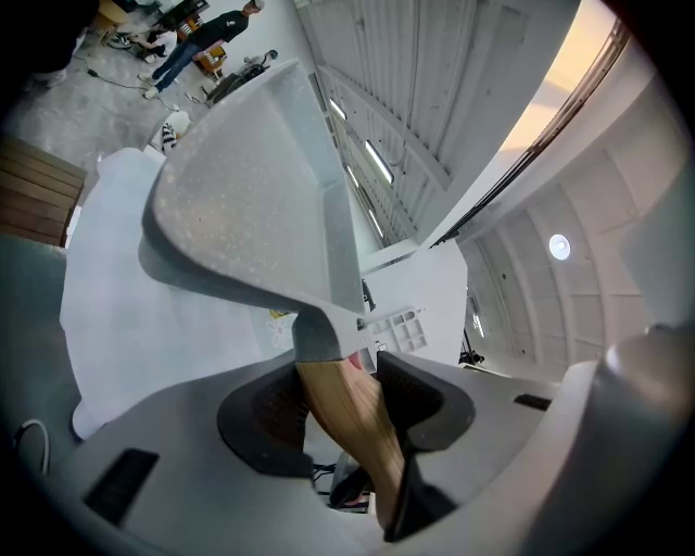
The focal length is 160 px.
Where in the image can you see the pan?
(244, 213)

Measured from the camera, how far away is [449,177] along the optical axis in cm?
168.0

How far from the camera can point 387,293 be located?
3900mm

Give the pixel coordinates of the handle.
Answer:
(350, 418)

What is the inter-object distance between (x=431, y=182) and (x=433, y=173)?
52.4 cm

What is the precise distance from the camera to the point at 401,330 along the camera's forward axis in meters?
3.676

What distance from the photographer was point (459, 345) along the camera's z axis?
3.532 metres

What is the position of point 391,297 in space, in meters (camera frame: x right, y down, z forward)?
(1.097, 0.511, 3.875)

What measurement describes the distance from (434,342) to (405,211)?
10.793ft

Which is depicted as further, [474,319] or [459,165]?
[474,319]

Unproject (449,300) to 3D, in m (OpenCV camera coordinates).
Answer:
(2.586, 0.613, 3.713)

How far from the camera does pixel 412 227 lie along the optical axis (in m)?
3.591

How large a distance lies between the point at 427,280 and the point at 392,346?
1.839 meters

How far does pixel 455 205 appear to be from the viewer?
1.543 meters

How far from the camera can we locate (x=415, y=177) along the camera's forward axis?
8.289 feet

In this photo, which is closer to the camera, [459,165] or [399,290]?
[459,165]

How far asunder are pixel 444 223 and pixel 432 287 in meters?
2.155

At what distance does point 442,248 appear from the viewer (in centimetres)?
393.0

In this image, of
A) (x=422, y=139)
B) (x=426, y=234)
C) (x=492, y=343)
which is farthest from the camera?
(x=492, y=343)
